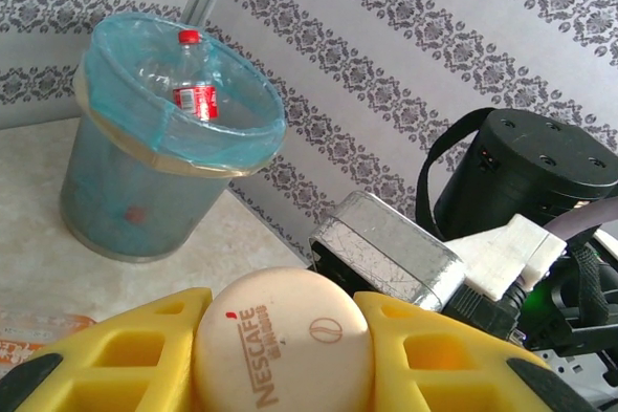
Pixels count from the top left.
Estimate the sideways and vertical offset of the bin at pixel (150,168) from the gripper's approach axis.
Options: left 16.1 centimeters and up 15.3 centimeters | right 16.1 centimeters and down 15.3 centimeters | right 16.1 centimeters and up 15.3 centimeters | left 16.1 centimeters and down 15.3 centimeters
left 16.1 centimeters and down 15.3 centimeters
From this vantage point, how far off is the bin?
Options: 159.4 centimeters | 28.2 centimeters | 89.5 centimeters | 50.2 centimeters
50.2 centimeters
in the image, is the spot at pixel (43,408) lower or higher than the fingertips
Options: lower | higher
lower
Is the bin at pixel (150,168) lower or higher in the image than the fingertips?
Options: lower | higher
higher
